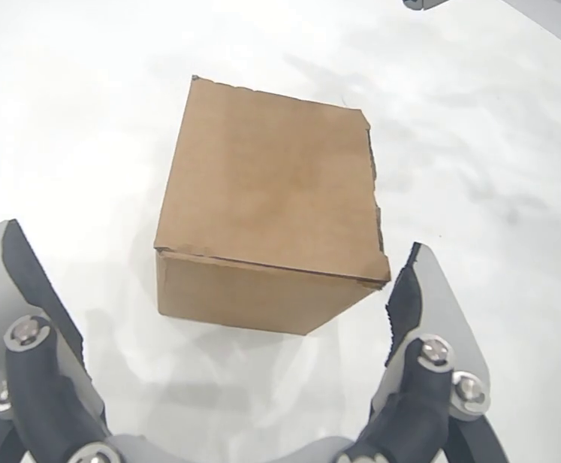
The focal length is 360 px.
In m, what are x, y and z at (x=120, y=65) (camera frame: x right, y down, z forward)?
(-0.116, -0.122, 0.248)

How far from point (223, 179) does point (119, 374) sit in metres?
0.106

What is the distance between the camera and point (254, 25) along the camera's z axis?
31.3cm

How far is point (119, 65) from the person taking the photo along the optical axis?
0.248 m

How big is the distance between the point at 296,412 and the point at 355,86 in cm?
25.5

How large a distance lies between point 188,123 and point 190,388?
120 millimetres

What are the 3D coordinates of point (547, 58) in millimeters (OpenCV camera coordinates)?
(302, -196, 426)

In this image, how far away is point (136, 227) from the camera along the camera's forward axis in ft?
0.640

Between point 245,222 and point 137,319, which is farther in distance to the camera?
point 137,319

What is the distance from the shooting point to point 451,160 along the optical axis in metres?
0.296

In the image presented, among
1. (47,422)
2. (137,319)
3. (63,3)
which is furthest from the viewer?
(63,3)

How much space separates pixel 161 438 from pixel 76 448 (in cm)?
10.9

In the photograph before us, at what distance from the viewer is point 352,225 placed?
132 millimetres

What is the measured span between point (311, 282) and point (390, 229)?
0.450 ft

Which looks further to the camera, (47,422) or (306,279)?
(306,279)

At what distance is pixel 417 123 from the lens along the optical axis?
30.6 cm

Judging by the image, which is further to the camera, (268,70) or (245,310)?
(268,70)

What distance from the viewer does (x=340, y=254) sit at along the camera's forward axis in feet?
0.410

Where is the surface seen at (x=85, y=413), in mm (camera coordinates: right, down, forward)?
(-39, 37, 67)

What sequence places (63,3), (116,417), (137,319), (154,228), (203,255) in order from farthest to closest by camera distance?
1. (63,3)
2. (154,228)
3. (137,319)
4. (116,417)
5. (203,255)

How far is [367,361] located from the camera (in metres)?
0.198

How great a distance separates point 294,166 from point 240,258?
1.75 inches

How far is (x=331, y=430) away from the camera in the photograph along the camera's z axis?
0.578 feet
